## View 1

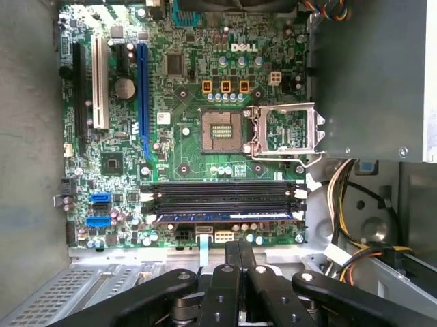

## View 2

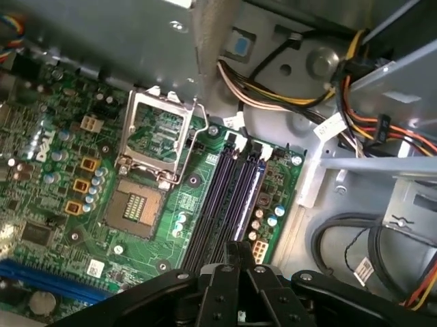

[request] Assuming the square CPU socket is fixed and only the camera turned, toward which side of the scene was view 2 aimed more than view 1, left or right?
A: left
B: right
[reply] B
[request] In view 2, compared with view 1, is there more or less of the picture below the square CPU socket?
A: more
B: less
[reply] B
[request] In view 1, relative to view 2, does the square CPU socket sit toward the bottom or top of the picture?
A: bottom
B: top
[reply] B
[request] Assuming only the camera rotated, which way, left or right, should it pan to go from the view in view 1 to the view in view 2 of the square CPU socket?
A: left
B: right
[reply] B
